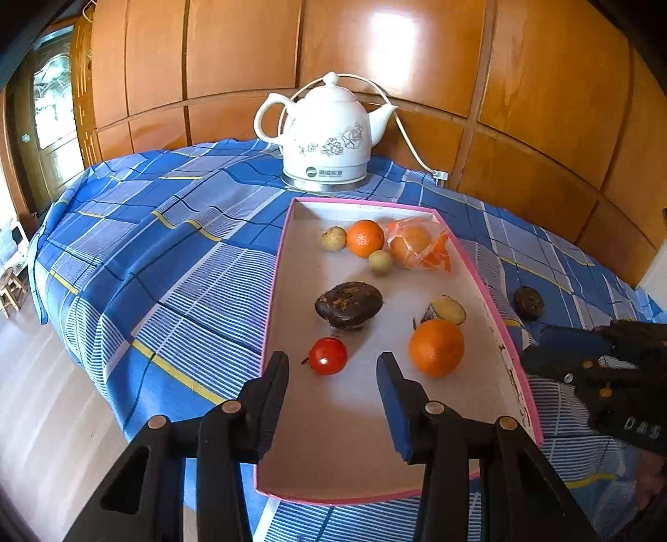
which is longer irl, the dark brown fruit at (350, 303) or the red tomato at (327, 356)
The dark brown fruit
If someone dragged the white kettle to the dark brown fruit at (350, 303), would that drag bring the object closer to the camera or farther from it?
Closer
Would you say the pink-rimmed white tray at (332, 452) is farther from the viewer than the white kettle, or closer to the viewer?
Closer
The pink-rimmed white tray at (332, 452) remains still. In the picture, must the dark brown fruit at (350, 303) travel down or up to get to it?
Down
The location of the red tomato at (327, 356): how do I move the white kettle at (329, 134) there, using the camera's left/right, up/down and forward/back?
Left 0.0 centimetres, then down 27.0 centimetres, then back 16.2 centimetres
